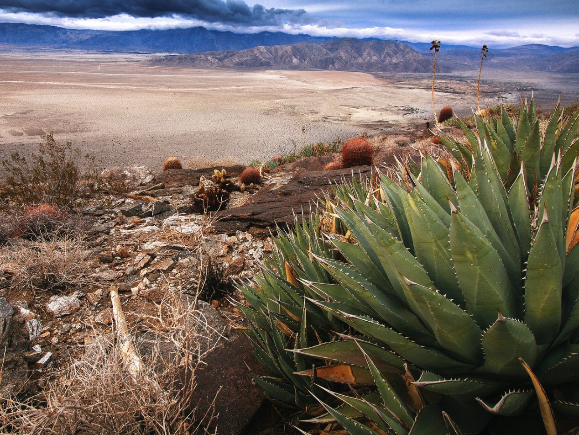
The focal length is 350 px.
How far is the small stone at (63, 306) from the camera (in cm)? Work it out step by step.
Opposite edges: (46, 306), (79, 306)
Physical span ≈ 30.9 cm
Span in the image = 79 - 46 = 33 px
Depth = focal length * physical span / span in the image = 350 * 30.9 / 33 = 327.7 cm
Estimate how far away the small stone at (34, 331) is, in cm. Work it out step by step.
Opposite edges: (32, 318), (32, 341)
Physical span ≈ 19.7 cm
Span in the image = 341 - 318 = 23 px
Depth = focal length * physical span / span in the image = 350 * 19.7 / 23 = 299.8 cm
